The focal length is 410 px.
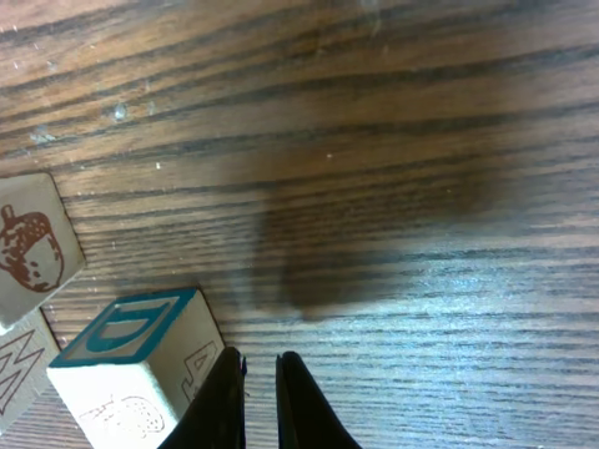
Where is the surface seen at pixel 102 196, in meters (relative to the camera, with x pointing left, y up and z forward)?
(0.052, 0.007, 0.103)

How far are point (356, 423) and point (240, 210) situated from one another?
7.3 cm

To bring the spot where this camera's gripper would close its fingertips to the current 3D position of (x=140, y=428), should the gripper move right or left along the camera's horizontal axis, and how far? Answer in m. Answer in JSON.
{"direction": "left", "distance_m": 0.031}

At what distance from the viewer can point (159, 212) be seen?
10.2 cm

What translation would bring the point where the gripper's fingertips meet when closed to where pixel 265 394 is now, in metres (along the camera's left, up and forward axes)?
(0.004, -0.017, 0.028)

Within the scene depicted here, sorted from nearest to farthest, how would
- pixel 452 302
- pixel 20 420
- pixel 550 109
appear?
pixel 550 109 < pixel 452 302 < pixel 20 420

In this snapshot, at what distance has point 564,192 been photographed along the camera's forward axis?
82mm

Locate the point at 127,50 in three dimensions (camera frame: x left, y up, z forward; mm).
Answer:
(38, 38, 86)

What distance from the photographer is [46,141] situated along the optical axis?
9.9cm

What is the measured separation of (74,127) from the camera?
0.316 feet

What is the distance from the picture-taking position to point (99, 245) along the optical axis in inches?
4.34

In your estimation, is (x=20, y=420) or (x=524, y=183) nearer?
(x=524, y=183)

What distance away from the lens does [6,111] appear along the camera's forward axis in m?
0.10

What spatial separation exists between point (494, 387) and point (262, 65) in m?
0.10

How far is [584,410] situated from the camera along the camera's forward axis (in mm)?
103

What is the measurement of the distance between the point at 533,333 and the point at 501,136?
0.05m

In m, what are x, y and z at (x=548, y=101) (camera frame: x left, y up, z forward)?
(-0.045, 0.022, 0.076)

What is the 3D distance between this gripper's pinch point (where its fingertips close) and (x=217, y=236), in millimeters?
35

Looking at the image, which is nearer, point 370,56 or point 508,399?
point 370,56

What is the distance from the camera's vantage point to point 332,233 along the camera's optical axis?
0.10m

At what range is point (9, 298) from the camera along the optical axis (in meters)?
0.09

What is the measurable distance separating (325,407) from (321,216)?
4.2 cm

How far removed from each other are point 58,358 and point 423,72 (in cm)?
10.4

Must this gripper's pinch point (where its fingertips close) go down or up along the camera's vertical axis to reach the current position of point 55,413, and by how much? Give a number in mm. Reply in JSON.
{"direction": "down", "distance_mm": 39}

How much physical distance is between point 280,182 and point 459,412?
78 mm

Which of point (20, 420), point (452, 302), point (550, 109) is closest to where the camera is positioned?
point (550, 109)
